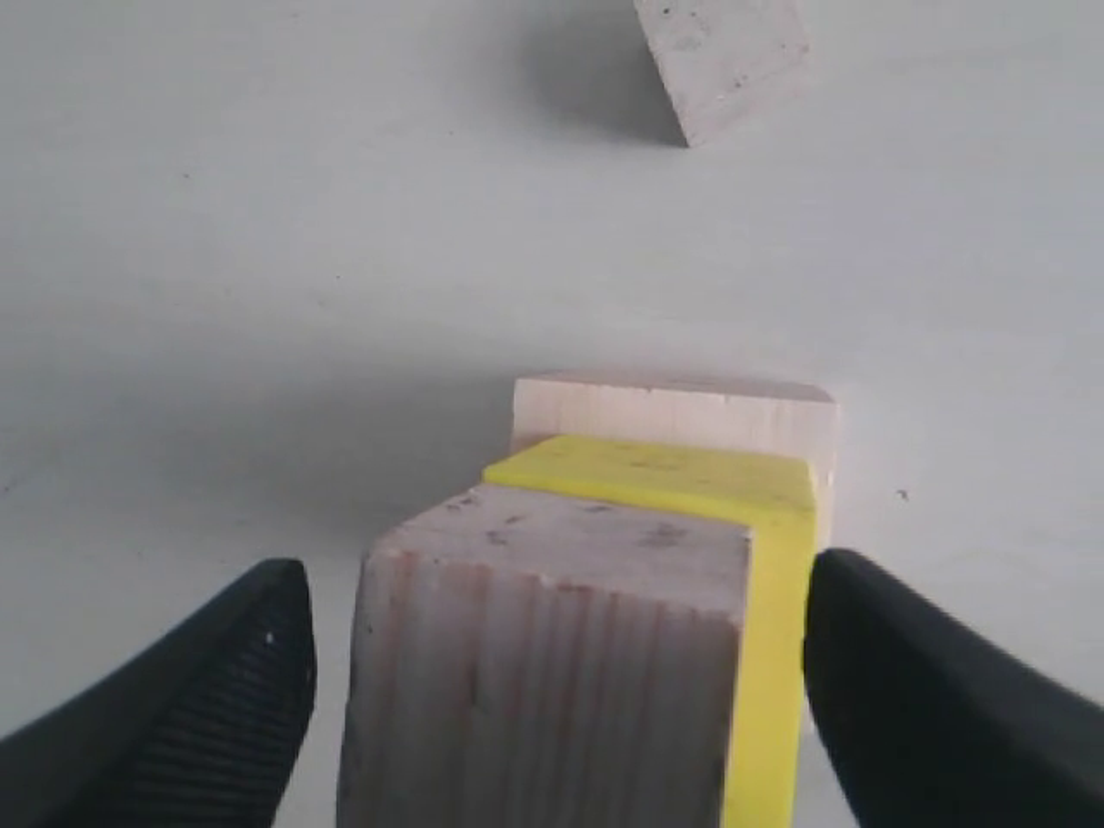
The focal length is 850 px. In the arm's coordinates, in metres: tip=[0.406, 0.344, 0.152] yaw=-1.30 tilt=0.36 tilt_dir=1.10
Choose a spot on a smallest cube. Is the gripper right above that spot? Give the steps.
Smallest cube: pixel (723, 66)
Going straight down, the gripper lands at: (560, 618)
Gap right in the image ≈ 0.010 m
Gap up in the image ≈ 0.108 m
Image right, in the arm's axes = (cos(yaw), sin(yaw)) = (cos(-1.30), sin(-1.30)) = (0.267, -0.964)
Image up, in the arm's axes = (-sin(yaw), cos(yaw)) = (0.964, 0.267)
Move = gap right × image right + gap up × image up = 0.010 × (0.267, -0.964) + 0.108 × (0.964, 0.267) = (0.107, 0.019) m
Goal = tip + move = (0.406, 0.344) + (0.107, 0.019) = (0.513, 0.363) m
Distance to move = √(0.107² + 0.019²) = 0.109 m
Lined up (within 0.02 m)? 0.109 ≥ 0.02, so no
